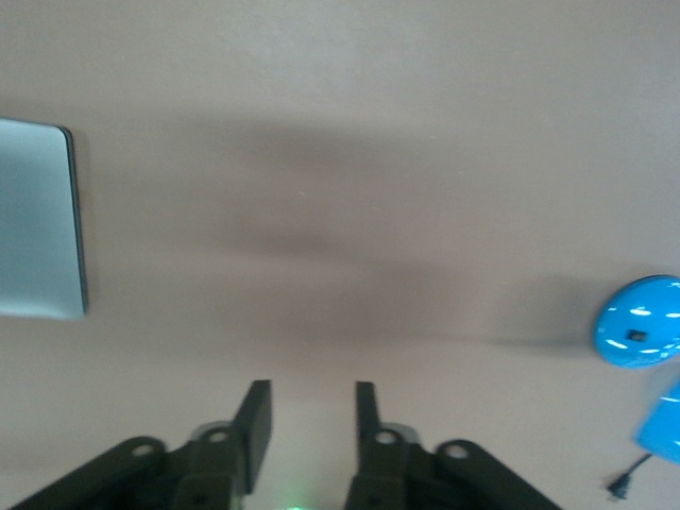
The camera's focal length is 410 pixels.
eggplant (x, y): No eggplant in this image
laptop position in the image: (39, 222)
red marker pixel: Not visible
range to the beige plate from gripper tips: Not in the image
